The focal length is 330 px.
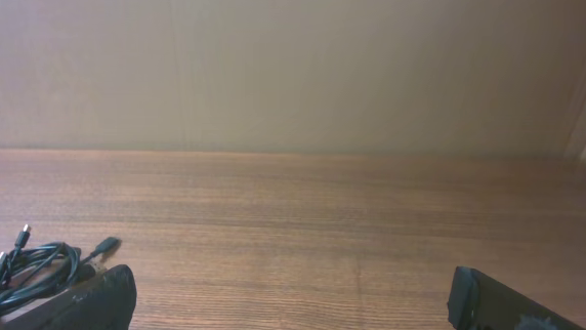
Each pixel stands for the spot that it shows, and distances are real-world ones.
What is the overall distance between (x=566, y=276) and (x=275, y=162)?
0.430m

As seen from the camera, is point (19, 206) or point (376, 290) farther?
point (19, 206)

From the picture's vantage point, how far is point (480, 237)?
16.11 inches

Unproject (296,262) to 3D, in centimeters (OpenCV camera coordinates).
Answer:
(0.4, 10.8, 37.0)

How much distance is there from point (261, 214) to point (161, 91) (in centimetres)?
32.3

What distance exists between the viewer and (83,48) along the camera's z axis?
580mm

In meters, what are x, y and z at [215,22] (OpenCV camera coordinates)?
(-0.130, -0.240, 0.555)

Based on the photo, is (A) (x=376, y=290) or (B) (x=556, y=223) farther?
(B) (x=556, y=223)

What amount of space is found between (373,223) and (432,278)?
10.5 cm

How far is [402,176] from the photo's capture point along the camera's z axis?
55.1 centimetres

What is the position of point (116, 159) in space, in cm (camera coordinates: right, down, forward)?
(-32.2, -1.0, 60.8)

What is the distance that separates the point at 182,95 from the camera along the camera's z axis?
2.005ft

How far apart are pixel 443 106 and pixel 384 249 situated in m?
0.344

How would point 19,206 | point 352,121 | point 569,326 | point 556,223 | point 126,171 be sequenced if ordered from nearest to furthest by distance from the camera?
point 569,326
point 556,223
point 19,206
point 126,171
point 352,121

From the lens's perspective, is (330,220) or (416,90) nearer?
(330,220)

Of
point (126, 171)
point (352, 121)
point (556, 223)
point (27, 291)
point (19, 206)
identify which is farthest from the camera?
point (352, 121)

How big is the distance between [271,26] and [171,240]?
1.232 ft

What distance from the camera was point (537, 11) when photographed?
53.0 cm

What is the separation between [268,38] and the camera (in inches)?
22.21

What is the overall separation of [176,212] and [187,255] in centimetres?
9.4

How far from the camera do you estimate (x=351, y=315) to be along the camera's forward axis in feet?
1.011

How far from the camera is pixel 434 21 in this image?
543mm

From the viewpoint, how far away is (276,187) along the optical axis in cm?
52.1
